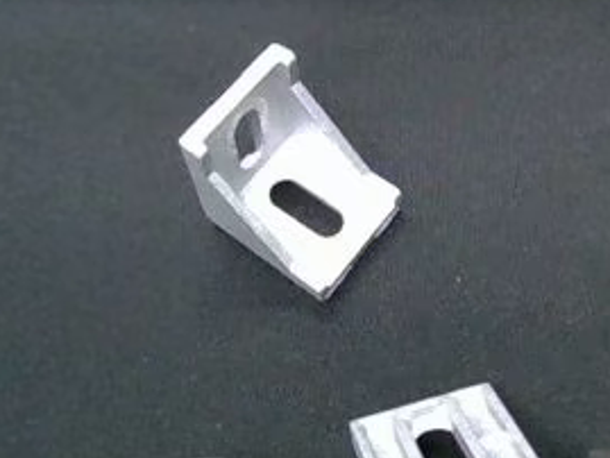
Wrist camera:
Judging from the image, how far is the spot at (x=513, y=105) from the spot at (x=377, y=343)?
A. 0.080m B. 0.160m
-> A
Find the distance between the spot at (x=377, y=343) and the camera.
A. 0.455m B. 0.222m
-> B
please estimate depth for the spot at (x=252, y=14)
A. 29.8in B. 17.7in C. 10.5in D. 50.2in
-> C
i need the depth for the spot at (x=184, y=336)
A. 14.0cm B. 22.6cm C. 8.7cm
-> B
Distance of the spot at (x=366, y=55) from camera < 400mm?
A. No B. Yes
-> B
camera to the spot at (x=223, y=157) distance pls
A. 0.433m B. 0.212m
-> B
